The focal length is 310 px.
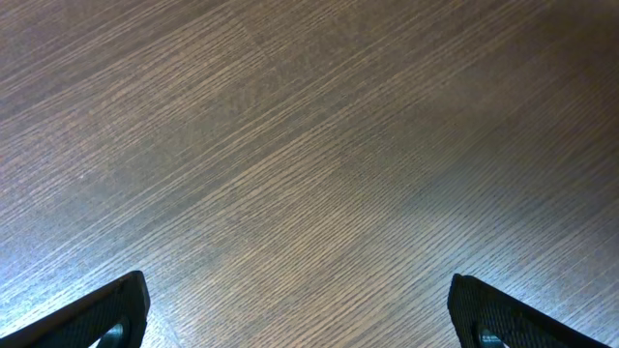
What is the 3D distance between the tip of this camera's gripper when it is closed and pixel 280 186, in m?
0.139

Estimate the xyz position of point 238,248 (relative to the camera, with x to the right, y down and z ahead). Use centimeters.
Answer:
(-4.9, 5.4, 22.3)

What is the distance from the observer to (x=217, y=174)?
0.751 ft

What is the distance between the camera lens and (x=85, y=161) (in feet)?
0.738

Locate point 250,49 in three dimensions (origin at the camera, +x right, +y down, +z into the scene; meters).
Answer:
(-0.044, -0.095, 0.241)

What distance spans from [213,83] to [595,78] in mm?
305

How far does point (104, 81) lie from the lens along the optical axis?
0.232m

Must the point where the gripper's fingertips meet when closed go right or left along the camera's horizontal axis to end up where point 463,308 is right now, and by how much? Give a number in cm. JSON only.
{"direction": "right", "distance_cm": 4.5}

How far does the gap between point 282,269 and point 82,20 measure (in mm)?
241

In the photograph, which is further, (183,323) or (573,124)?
(573,124)

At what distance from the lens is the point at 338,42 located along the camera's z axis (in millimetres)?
246

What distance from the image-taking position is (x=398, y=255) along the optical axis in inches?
8.96

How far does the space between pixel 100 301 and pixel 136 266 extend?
0.167 m

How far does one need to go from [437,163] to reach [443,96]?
54 mm

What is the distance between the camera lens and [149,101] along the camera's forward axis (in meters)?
0.232

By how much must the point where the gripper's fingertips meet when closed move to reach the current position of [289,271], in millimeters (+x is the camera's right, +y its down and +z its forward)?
(-12, 35, 128)

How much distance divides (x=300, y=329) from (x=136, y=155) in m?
0.171

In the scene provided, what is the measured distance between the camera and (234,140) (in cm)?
23.2

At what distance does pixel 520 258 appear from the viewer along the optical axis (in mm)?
231

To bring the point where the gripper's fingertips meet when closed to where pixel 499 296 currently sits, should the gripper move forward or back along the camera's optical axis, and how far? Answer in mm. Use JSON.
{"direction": "back", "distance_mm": 20}

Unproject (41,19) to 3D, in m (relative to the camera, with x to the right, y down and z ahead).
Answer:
(-0.201, -0.116, 0.235)

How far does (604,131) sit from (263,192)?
273 mm

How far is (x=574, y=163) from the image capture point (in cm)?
24.2
